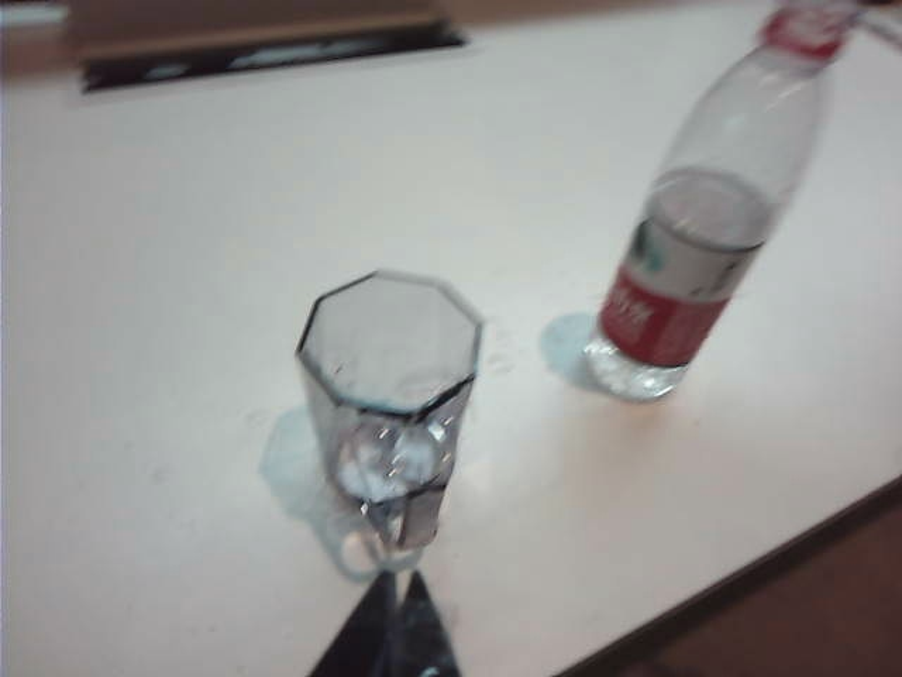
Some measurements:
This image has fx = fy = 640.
Which ways, and how much each, should the gripper shift so its fingertips land on the bottle @ (730, 172), in millimeters? Use signs: + is left and down and forward.
(-127, -5, 225)
